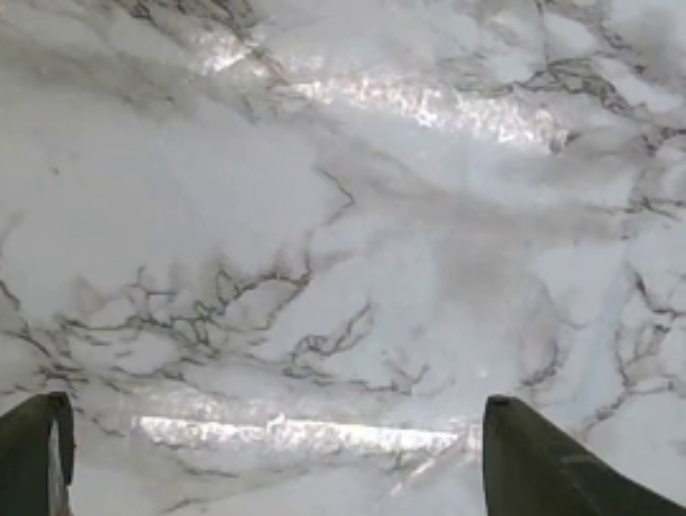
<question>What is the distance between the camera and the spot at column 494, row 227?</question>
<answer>34.1 cm.</answer>
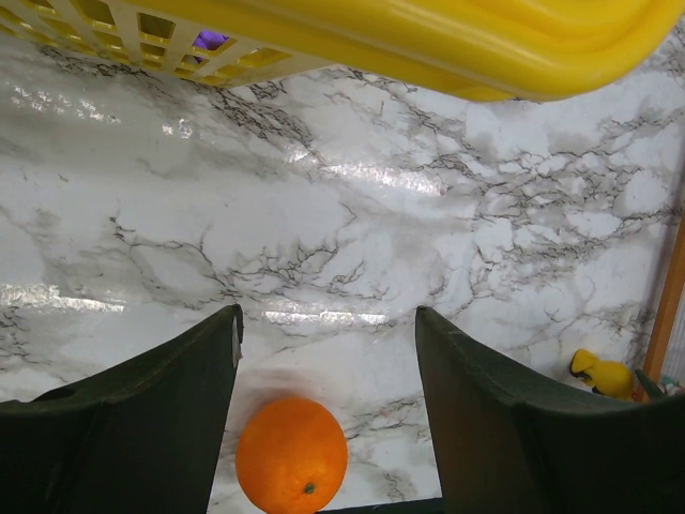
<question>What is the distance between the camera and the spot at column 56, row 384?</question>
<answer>25.8 cm.</answer>
